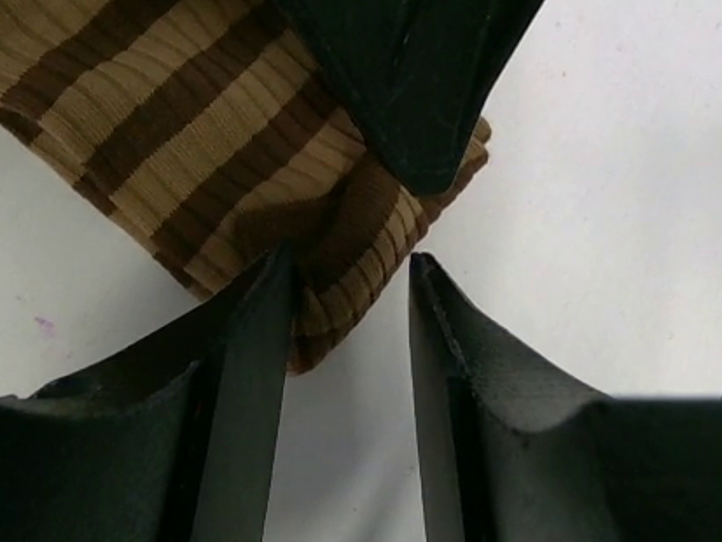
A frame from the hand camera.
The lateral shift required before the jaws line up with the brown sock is 0.056 m to the left.
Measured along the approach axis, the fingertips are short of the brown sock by 0.050 m.
